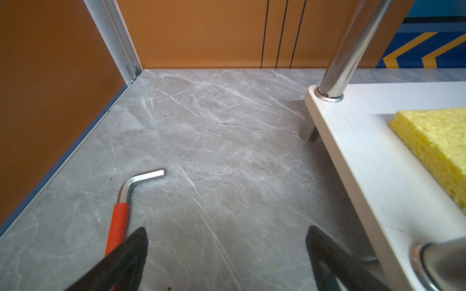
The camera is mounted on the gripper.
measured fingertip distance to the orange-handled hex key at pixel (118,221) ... 127 millimetres
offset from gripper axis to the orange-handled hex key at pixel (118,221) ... 107 millimetres to the left / 48 millimetres down
